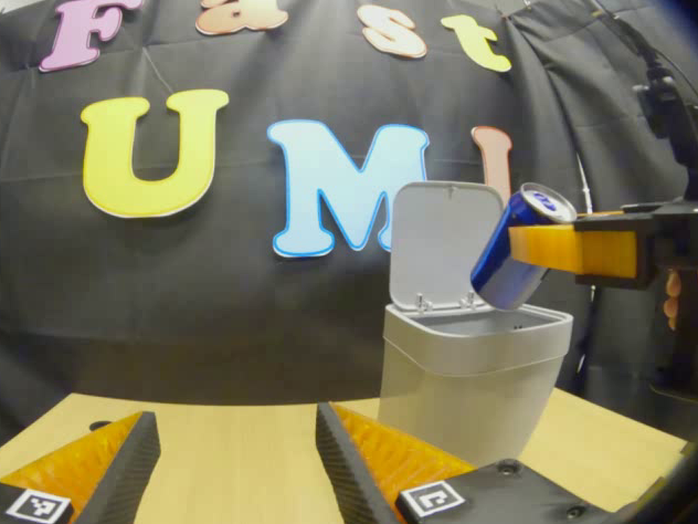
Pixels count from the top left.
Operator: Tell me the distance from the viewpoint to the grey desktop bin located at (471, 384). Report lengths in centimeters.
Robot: Relative to the camera, the grey desktop bin located at (471, 384) sits at a depth of 36.8 centimeters.
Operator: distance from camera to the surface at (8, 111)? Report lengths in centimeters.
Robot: The z-distance from the camera to the surface at (8, 111) is 53.1 centimeters.
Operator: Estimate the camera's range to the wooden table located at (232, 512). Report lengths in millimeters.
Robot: The depth of the wooden table located at (232, 512) is 358 millimeters.
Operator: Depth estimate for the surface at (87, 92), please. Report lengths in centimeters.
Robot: The surface at (87, 92) lies at roughly 61.2 centimeters from the camera.
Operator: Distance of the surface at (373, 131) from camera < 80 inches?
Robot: yes
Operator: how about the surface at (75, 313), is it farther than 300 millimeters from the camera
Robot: yes
